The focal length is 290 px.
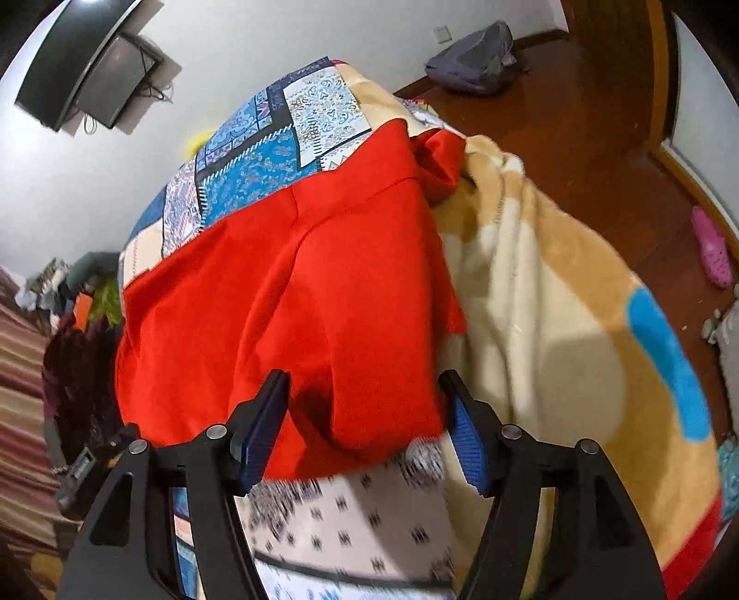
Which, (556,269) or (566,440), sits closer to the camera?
(566,440)

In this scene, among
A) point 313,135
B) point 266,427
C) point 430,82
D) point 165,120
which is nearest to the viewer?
point 266,427

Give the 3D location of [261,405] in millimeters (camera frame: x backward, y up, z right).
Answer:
(-88, -33, -34)

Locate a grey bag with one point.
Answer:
(476,60)

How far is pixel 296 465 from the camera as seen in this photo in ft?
0.381

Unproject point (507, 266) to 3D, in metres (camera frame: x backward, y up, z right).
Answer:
(-0.144, 0.023, 0.083)

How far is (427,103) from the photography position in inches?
41.38

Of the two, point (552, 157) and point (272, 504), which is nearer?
point (272, 504)

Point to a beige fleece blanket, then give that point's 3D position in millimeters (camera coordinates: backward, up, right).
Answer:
(554,323), at (-125, -9, 103)

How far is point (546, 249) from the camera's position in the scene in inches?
5.84

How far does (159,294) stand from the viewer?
284mm

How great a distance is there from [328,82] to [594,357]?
0.578 meters

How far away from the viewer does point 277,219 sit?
0.251 metres

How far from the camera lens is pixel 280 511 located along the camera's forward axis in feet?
0.438

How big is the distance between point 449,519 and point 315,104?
1.879 ft

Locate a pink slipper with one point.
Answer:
(714, 247)

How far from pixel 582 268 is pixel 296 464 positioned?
193 mm

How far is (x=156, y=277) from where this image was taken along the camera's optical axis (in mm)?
277

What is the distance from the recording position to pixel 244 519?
0.469 ft

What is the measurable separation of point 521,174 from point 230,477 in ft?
0.831
